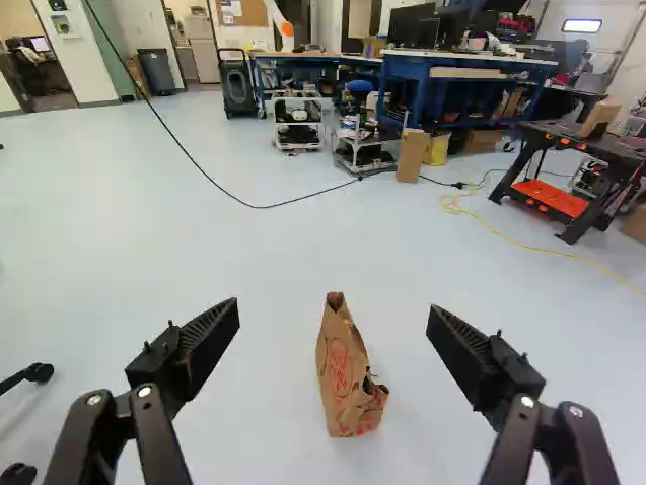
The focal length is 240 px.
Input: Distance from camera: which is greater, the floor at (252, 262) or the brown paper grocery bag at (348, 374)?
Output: The more distant is the floor.
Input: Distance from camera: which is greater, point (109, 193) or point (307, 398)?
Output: The more distant is point (109, 193).
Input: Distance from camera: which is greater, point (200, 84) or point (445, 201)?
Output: The more distant is point (200, 84).
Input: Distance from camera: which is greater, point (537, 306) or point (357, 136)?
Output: The more distant is point (357, 136).
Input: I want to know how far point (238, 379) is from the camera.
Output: I'd estimate 0.93 metres.
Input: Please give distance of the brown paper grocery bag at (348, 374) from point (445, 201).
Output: Estimated: 1.84 metres.
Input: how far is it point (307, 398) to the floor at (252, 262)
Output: Looks like 0.84 metres.
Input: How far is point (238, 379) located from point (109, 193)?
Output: Straight line: 2.16 metres.
